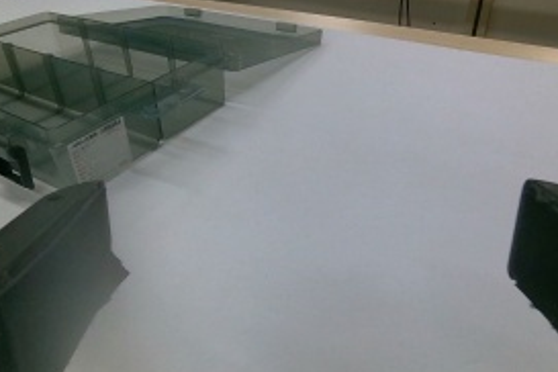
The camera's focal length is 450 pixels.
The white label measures 3 centimetres across.
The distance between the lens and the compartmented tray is 30 centimetres.
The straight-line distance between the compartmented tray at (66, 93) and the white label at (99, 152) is 10 centimetres.
